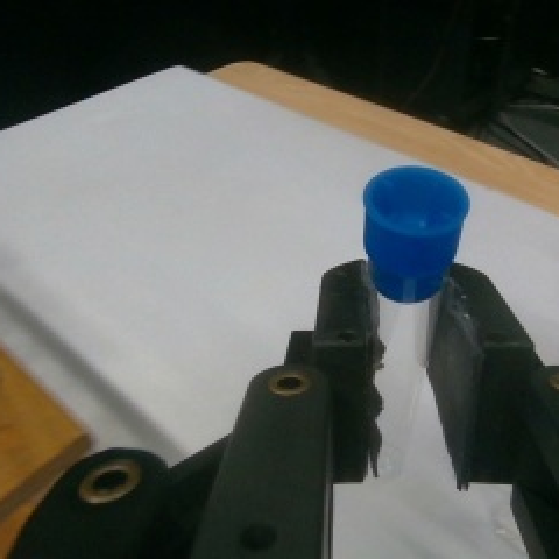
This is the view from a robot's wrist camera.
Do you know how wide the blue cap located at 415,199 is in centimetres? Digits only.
1.2
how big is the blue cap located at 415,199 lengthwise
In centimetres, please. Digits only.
1.9
